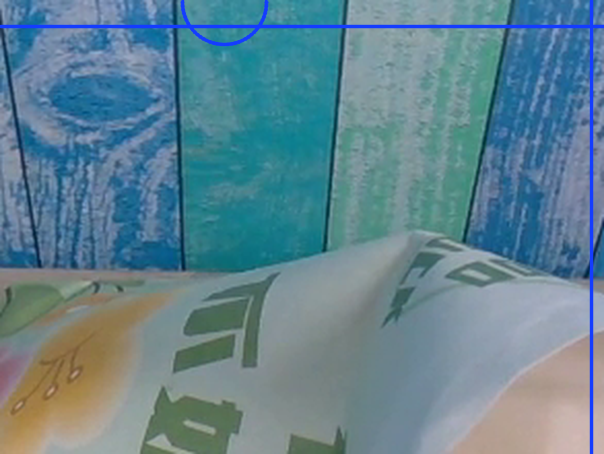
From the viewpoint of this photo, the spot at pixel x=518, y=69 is 47.9 centimeters away.
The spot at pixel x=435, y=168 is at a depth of 51.5 centimeters.
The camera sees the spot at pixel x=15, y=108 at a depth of 48.5 centimeters.
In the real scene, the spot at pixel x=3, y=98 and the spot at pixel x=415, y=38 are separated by 24.2 centimeters, point to point.
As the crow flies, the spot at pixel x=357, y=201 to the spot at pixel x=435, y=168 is 5.5 centimeters.
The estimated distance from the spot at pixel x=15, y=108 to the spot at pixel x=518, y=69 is 29.9 centimeters.
